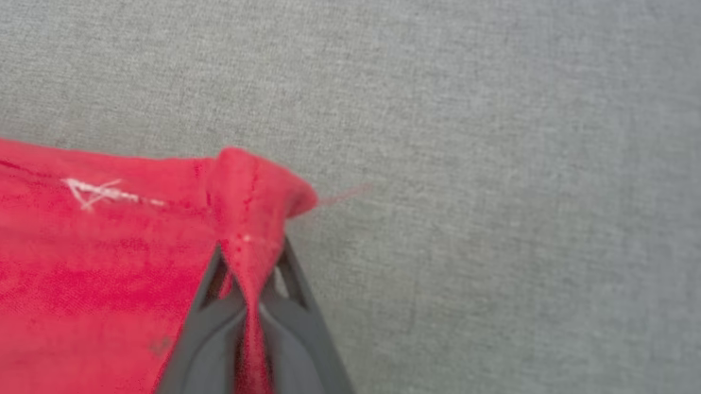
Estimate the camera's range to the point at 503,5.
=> The distance from the camera to the point at 503,5 is 21.3 centimetres.
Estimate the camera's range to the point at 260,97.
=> The distance from the camera to the point at 260,97 is 18.9 centimetres.
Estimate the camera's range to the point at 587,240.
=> The distance from the camera to the point at 587,240 is 17.6 centimetres.
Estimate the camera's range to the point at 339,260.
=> The distance from the camera to the point at 339,260 is 16.6 centimetres.
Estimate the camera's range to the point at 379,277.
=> The distance from the camera to the point at 379,277 is 16.5 centimetres.
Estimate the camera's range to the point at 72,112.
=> The distance from the camera to the point at 72,112 is 18.2 centimetres.
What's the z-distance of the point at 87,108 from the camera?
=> The camera sees the point at 87,108 at a depth of 18.3 centimetres.
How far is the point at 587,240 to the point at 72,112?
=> As the crow flies, the point at 587,240 to the point at 72,112 is 20.7 centimetres.
